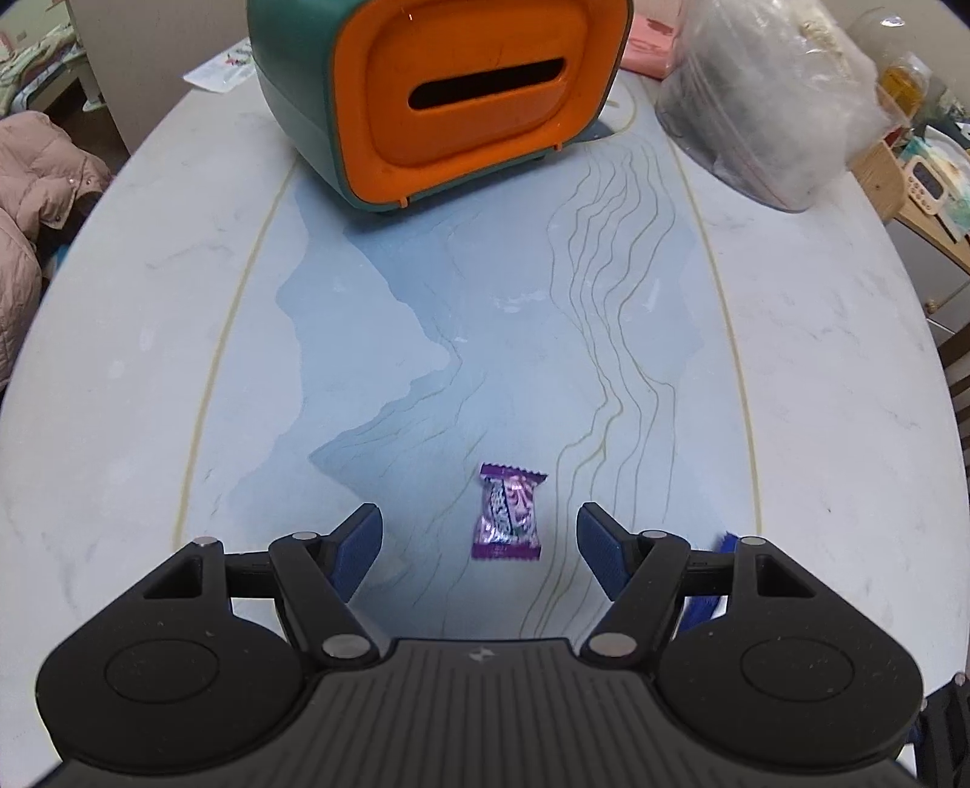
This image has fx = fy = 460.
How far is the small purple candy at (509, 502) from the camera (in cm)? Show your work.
Real size ~ 4.0 cm
Edges: (505, 559), (512, 467)
Size in pixels = sqrt((512 - 505)**2 + (559 - 467)**2) = 92 px
Depth = focal length * real size / size in pixels = 460 * 4.0 / 92 = 20.0 cm
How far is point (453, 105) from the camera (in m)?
0.193
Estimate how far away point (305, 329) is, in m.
0.219
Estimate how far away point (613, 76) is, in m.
0.224
